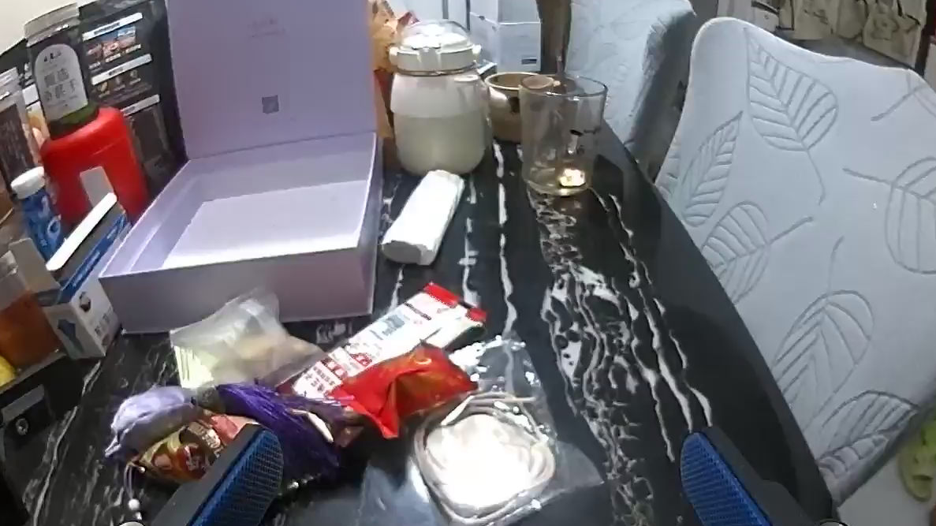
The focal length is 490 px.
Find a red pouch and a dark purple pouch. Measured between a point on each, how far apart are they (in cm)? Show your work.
Red pouch: at (414, 382), depth ≈ 25.3 cm
Dark purple pouch: at (280, 414), depth ≈ 22.5 cm
Gap across the image ≈ 6.7 cm
Depth gap = 25.3 - 22.5 = 2.8 cm
Distance = sqrt(gap across the image^2 + depth gap^2) = sqrt(6.7^2 + 2.8^2) = 7.3 cm
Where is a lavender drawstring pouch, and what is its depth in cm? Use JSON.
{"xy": [150, 410], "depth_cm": 20.2}
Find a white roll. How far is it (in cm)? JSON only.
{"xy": [423, 217], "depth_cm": 41.5}
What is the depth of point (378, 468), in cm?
24.7
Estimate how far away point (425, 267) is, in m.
0.390
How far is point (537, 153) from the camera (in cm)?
46.7
